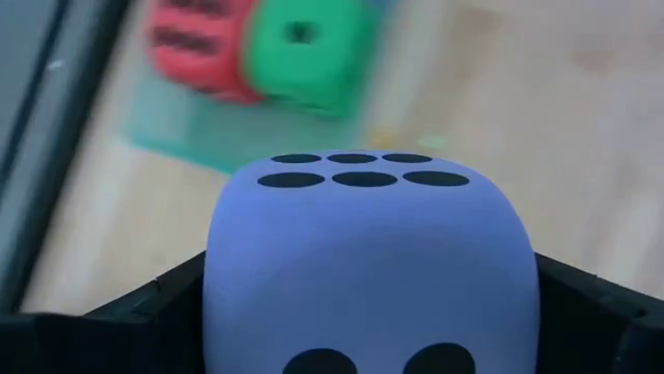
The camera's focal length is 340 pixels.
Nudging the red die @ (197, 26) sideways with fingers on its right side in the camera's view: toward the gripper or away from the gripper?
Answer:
Away from the gripper.
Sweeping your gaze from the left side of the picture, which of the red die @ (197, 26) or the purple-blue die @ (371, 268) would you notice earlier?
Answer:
The red die.
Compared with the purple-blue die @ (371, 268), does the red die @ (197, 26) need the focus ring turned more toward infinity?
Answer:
Yes.
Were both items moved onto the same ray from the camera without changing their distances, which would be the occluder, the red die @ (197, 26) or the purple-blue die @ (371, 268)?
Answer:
The purple-blue die.
